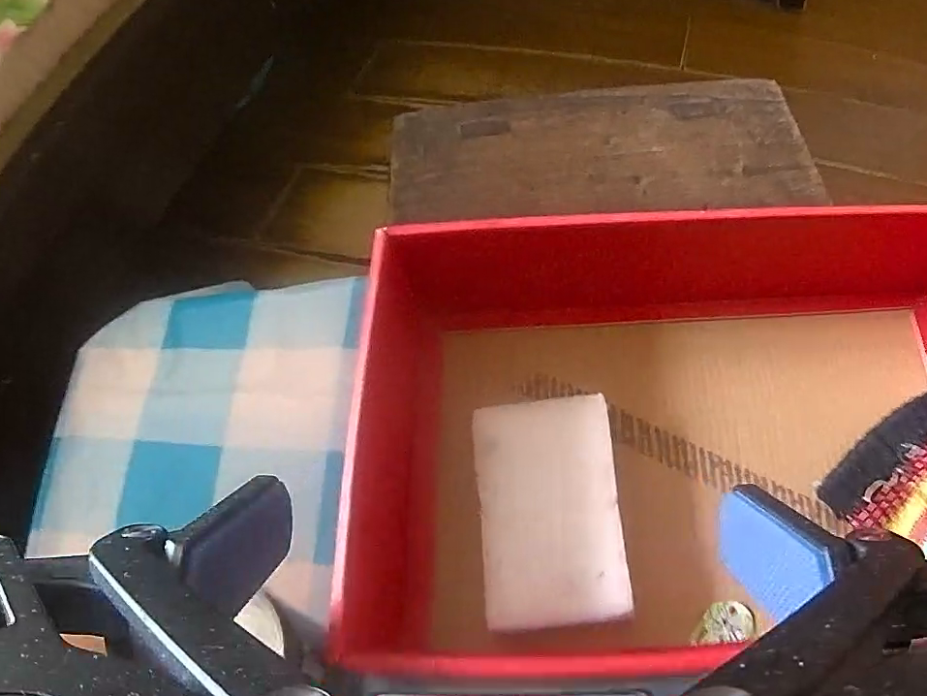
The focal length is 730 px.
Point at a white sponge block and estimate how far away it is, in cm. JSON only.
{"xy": [552, 543], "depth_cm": 28.0}
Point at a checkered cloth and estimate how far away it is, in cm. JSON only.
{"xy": [208, 390], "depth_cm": 35.5}
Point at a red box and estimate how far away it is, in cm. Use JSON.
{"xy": [735, 263], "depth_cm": 32.2}
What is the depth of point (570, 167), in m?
0.437
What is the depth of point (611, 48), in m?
0.888
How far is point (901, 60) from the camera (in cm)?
84.4
